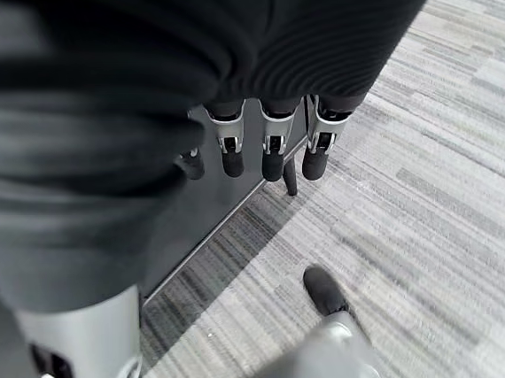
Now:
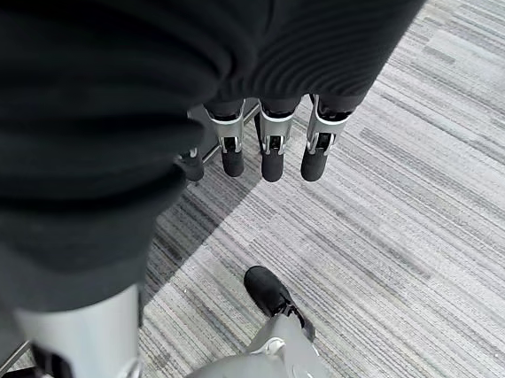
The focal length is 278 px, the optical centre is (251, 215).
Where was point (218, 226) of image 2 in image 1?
[243, 268]
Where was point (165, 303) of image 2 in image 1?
[190, 346]
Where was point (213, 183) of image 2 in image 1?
[240, 223]
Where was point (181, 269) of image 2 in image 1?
[206, 311]
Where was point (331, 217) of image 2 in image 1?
[363, 266]
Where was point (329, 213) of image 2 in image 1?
[360, 261]
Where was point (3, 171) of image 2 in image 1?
on the gripper
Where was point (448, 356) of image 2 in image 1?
out of view
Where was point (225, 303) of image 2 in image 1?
[249, 352]
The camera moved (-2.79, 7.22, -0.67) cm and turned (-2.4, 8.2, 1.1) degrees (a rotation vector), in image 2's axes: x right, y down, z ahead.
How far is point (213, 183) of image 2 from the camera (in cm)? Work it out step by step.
Same point in image 1: (240, 223)
Lens distortion: small
Without the rotation = (240, 223) rotated by (2.4, -8.2, -1.1) degrees = (200, 212)
Disparity in y = 212 - 183 = 29 px
Pixels from centre = 212 - 215 = -3 px
Depth = (focal length * move down - pixels from centre * move ahead) / disparity = (278 * 7.22 - (-3) * (-0.67)) / 29 = (2007.16 - 2.01) / 29 = 2005.15 / 29 = 69.1 cm
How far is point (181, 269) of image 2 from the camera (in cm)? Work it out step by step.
Same point in image 1: (206, 311)
Lens distortion: small
Without the rotation = (206, 311) rotated by (2.4, -8.2, -1.1) degrees = (167, 302)
Disparity in y = 302 - 269 = 33 px
Pixels from centre = 302 - 215 = 87 px
Depth = (focal length * move down - pixels from centre * move ahead) / disparity = (278 * 7.22 - 87 * (-0.67)) / 33 = (2007.16 - (-58.29)) / 33 = 2065.45 / 33 = 62.6 cm
